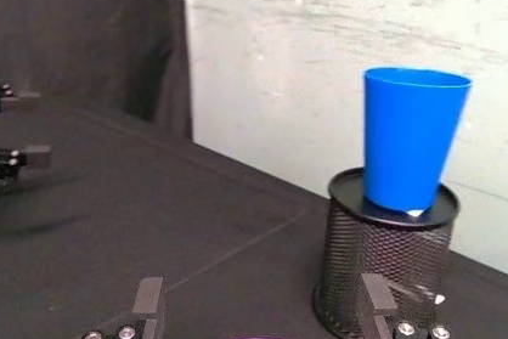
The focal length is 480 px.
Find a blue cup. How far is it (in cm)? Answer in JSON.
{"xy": [415, 106], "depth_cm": 27.2}
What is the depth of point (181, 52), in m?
1.095
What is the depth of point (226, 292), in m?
0.372
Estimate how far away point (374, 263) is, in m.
0.298
